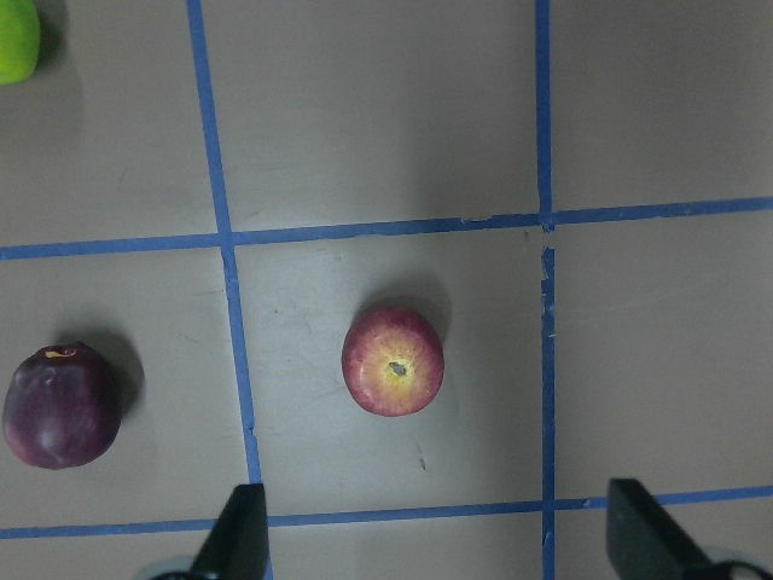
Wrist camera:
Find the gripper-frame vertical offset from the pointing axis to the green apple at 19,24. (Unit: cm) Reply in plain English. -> It's 20.1cm up.
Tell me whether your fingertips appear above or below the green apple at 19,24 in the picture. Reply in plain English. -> In the picture, the fingertips are below the green apple at 19,24.
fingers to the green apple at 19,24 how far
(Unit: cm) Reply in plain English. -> Approximately 37.8cm.
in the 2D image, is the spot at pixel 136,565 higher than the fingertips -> No.
